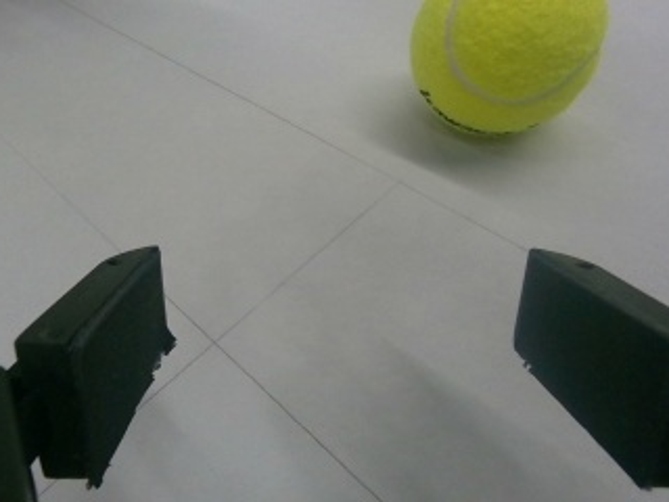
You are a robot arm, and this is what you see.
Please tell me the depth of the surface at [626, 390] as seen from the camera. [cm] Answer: about 7.1 centimeters
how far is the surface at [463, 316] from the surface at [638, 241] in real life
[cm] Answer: about 7.0 centimeters
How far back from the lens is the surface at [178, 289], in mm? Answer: about 146 millimeters
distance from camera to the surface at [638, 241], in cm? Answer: about 16.1 centimeters
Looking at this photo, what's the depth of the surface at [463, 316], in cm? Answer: about 14.1 centimeters
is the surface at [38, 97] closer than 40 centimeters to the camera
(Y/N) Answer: Y
